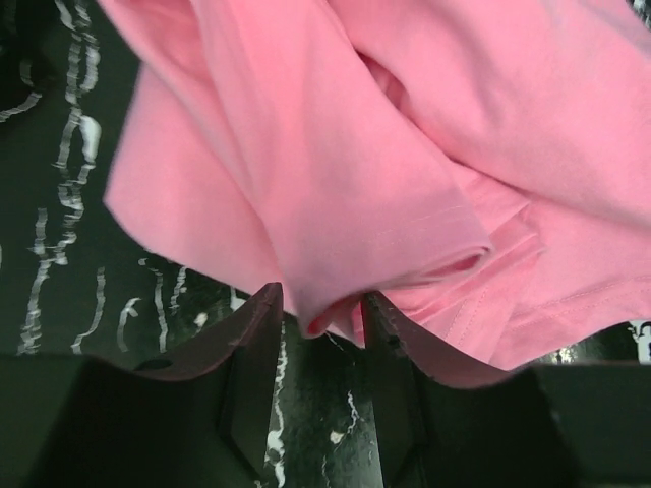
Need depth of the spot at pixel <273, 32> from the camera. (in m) From the viewpoint of this photo, the spot at pixel <273, 32> is 0.160 metres away.
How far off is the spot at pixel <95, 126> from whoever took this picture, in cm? The estimated depth of the spot at pixel <95, 126> from the camera is 22.1 centimetres.
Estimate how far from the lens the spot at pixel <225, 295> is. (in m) From the viewpoint of this photo, the spot at pixel <225, 295> is 0.206 metres away.
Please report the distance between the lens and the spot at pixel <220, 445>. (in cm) The spot at pixel <220, 445> appears at a camera distance of 6.8 centimetres.
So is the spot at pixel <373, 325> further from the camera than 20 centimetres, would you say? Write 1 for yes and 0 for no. 0
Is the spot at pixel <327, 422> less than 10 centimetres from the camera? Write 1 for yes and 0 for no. 0
